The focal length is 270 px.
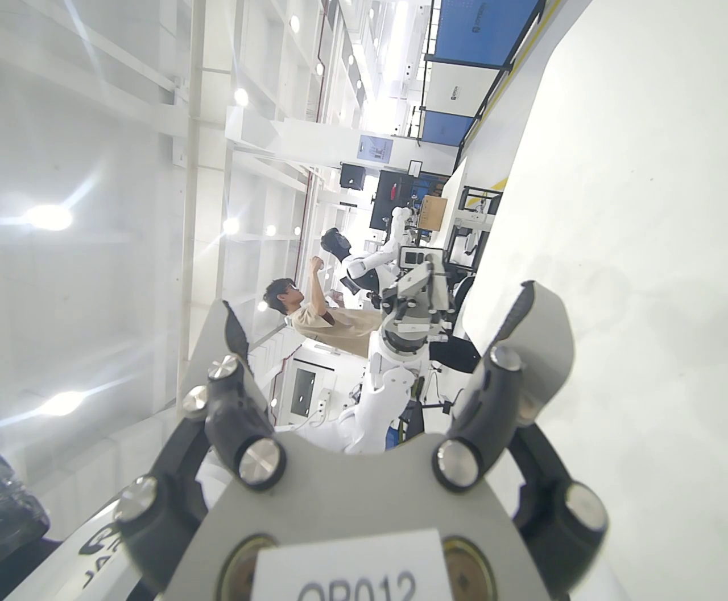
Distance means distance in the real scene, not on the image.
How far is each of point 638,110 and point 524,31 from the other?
3.573 metres

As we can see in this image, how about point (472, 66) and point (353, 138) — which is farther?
point (353, 138)

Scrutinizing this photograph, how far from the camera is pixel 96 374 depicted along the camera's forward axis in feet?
9.832

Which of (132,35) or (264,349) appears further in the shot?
(264,349)

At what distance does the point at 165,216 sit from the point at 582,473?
173.12 inches

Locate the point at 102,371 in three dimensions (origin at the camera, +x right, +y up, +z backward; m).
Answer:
(-3.251, -1.055, -3.040)

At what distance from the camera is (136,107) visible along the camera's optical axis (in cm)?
284.2

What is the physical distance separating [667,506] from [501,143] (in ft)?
11.071

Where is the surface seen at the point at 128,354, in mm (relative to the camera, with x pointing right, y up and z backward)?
(-3150, -904, -3283)

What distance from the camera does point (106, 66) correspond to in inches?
101.44

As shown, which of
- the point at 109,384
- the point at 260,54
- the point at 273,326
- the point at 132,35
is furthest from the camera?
the point at 273,326

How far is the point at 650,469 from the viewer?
164 mm

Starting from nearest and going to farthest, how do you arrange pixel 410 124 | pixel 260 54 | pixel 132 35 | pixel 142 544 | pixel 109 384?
pixel 142 544 → pixel 132 35 → pixel 109 384 → pixel 260 54 → pixel 410 124

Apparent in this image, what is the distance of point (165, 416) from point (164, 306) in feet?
5.801

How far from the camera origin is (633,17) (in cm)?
28.0

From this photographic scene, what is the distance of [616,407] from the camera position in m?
0.198

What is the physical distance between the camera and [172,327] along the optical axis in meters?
3.744

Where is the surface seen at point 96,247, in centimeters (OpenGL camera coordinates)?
(-301.9, 41.2, -277.8)

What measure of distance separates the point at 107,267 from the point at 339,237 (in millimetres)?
2970

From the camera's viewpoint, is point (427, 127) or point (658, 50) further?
point (427, 127)

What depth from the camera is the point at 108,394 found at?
3156 millimetres

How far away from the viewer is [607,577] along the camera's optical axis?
17.0cm

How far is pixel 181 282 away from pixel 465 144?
518.8cm
